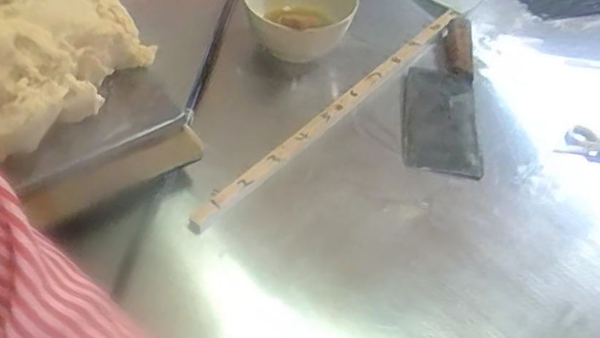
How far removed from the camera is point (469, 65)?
77.7 centimetres

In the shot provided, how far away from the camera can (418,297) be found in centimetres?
54.9

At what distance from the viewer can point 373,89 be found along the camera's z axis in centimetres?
74.0

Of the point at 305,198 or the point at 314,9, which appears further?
the point at 314,9

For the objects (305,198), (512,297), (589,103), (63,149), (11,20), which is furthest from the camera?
(589,103)

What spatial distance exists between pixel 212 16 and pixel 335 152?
1.376 ft

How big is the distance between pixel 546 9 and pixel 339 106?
44.9cm

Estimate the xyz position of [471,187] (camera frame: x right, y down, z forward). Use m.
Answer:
(0.190, 0.021, 0.650)

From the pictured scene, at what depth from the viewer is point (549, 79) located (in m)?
0.908

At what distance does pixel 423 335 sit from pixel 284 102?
0.344 m

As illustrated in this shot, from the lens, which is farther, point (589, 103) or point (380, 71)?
point (589, 103)

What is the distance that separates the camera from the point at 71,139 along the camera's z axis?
48.4cm

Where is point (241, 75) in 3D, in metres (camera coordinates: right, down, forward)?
(-0.083, -0.130, 0.765)

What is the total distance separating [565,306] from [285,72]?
1.409 ft

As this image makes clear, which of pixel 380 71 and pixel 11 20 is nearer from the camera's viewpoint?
pixel 11 20

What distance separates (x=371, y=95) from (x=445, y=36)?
0.166m

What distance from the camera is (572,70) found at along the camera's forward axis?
2.869 feet

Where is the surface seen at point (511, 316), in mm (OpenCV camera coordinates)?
(195, 139, 542)

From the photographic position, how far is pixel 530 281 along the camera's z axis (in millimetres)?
571

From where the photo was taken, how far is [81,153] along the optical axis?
19.08 inches

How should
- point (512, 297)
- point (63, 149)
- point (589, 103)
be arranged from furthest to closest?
point (589, 103), point (512, 297), point (63, 149)

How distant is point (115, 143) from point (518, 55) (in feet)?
2.160

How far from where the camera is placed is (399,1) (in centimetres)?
88.9
